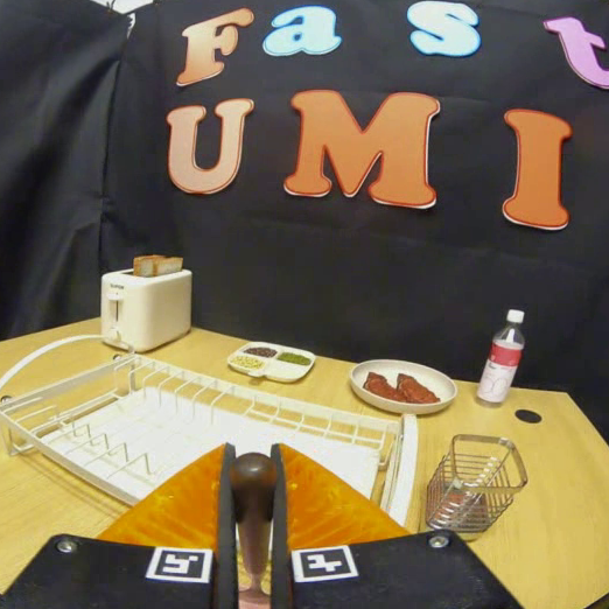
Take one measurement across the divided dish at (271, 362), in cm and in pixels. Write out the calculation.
Actual span ~ 14.7 cm
Opposite edges: (232, 354), (310, 370)
Apparent span = sqrt((310 - 232)**2 + (370 - 354)**2) = 80 px
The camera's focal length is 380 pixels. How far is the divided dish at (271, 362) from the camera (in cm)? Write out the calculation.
Depth = focal length * actual span / apparent span = 380 * 14.7 / 80 = 69.8 cm
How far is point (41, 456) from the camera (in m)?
0.321
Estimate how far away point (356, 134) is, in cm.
75.0
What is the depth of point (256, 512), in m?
0.107
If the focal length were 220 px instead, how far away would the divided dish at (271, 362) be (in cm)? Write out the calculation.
Depth = focal length * actual span / apparent span = 220 * 14.7 / 80 = 40.4 cm
